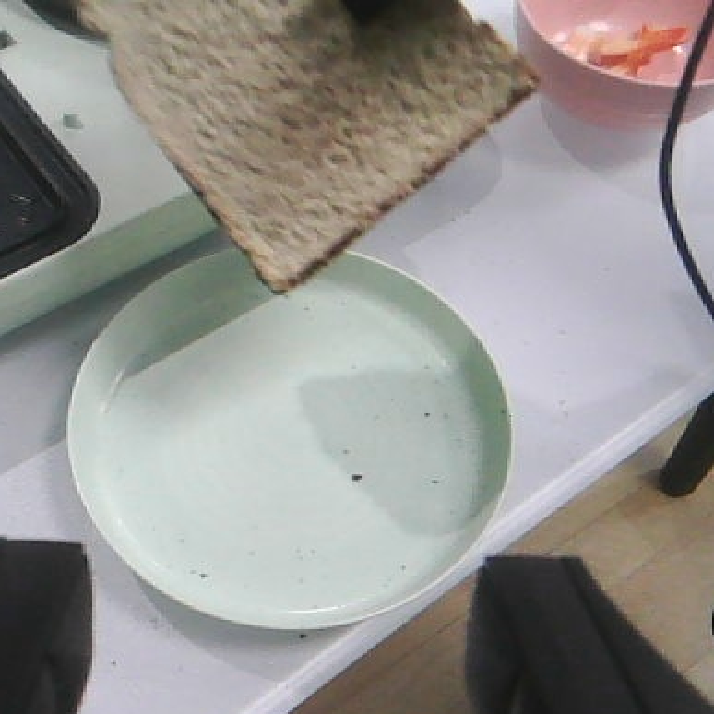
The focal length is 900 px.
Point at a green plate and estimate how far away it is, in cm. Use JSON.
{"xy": [290, 460], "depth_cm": 38.5}
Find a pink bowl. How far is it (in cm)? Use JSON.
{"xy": [602, 96], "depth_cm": 45.2}
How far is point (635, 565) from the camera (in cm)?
118.9
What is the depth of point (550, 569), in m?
0.10
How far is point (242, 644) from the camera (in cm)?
34.9
